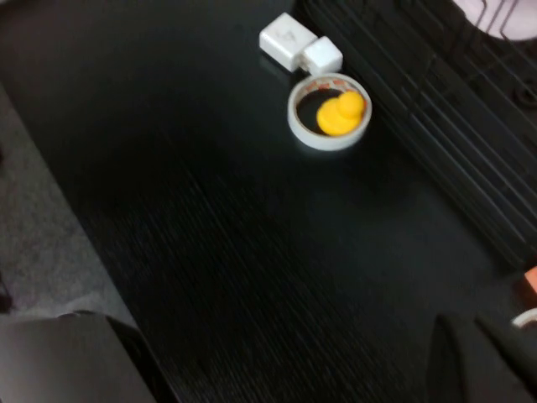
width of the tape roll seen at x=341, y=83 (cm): 9
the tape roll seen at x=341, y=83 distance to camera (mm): 594
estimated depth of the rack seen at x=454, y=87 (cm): 60
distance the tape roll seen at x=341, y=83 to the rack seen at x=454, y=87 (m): 0.13
